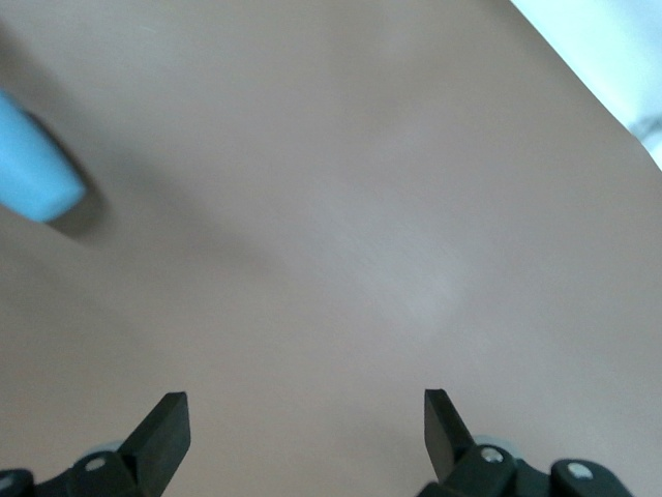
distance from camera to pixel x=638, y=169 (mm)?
I'd say 500 mm.
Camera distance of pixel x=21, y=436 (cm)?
Somewhere near 42.6 cm.
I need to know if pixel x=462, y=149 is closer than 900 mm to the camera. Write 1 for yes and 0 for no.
1
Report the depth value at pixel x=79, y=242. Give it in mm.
The depth is 414 mm.
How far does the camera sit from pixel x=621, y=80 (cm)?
It's 47.7 cm away.
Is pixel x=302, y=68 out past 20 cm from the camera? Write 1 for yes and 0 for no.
1
